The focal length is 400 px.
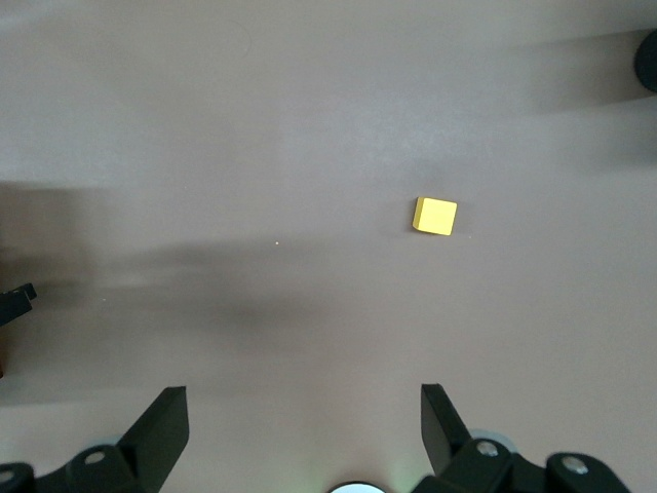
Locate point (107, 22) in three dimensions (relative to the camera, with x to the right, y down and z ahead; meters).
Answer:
(-0.340, -0.344, 0.598)

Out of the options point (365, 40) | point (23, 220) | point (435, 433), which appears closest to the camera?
point (435, 433)

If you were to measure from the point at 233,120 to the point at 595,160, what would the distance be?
0.566 metres

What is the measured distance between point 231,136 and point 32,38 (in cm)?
33.6

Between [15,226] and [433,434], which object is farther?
[15,226]

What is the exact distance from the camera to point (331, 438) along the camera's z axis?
70.7 cm

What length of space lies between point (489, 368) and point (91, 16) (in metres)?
0.846

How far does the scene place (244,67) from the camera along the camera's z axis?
1.981 feet

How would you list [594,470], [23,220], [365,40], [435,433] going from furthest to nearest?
1. [23,220]
2. [365,40]
3. [435,433]
4. [594,470]

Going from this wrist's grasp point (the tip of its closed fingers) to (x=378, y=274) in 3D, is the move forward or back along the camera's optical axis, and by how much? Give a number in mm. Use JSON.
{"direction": "forward", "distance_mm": 490}

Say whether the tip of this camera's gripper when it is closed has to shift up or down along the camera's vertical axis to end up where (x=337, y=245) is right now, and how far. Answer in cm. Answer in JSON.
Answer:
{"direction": "up", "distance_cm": 6.3}

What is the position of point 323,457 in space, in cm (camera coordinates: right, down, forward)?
(-1.3, 37.9, 71.4)

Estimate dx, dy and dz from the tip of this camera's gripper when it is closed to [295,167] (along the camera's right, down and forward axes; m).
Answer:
(-0.046, -0.186, 0.464)

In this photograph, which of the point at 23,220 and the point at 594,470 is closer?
the point at 594,470

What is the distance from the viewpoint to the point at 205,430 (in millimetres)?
712

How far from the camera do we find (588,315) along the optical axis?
0.653m

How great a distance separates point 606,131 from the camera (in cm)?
60.2

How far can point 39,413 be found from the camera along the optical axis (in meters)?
0.716

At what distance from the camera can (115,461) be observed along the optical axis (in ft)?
0.340

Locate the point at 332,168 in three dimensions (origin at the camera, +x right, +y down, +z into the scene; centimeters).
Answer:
(0.2, -12.5, 62.7)

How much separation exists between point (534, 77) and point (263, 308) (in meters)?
0.557

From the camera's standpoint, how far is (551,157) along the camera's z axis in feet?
2.008

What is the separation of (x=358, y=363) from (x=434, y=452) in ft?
1.865

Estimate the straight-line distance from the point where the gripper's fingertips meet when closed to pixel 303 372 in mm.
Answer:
547

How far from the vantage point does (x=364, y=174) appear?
0.627m

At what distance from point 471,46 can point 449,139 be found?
0.450ft

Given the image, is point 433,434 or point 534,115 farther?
point 534,115
